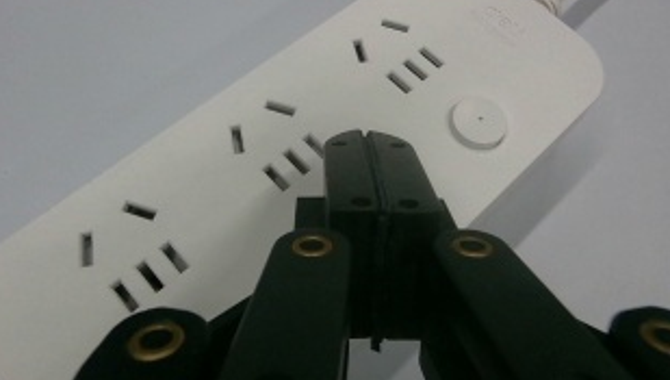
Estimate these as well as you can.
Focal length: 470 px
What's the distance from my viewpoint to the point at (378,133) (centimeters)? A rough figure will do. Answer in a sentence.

Looking through the camera, the point at (378,133) is about 12 centimeters away.

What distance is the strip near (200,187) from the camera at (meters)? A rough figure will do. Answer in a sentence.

Relative to the camera, the strip near (200,187) sits at a depth of 0.11 meters.

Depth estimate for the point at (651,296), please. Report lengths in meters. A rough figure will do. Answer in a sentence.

Relative to the camera, the point at (651,296) sits at a depth of 0.14 meters.

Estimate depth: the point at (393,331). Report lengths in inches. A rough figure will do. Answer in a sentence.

Along the camera's viewing axis, the point at (393,331) is 3 inches out.

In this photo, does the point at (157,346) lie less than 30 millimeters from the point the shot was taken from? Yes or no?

No.

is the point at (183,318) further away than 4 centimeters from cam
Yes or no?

Yes.

